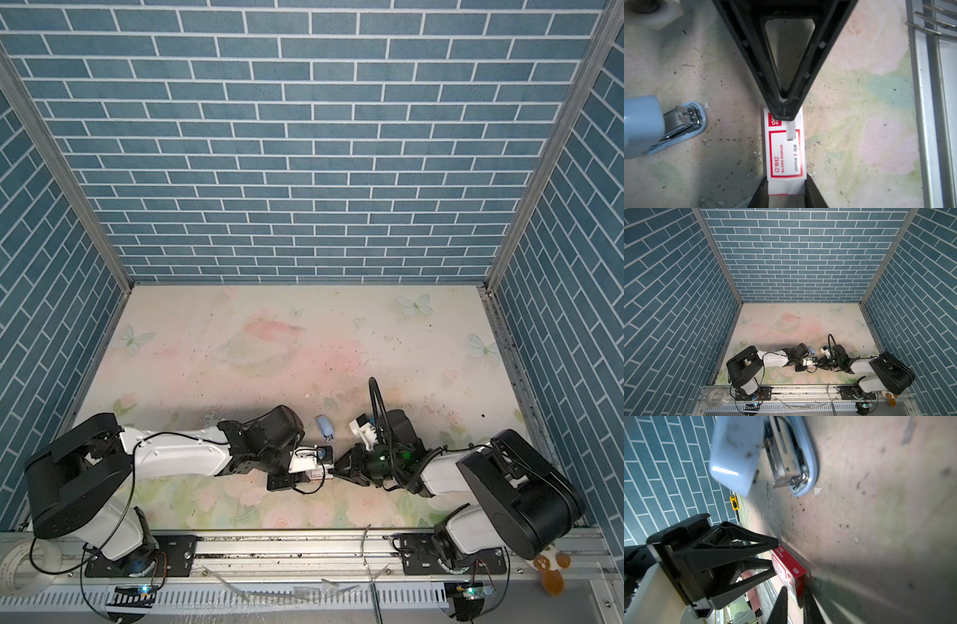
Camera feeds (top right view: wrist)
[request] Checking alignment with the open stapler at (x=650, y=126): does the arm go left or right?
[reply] Left for the open stapler at (x=650, y=126).
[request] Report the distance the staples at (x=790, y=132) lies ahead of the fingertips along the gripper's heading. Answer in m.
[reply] 0.012 m in the pointing direction.
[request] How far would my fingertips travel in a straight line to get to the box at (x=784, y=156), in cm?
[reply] About 2.3 cm from the box at (x=784, y=156).
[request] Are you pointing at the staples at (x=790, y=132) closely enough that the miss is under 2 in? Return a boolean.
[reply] True
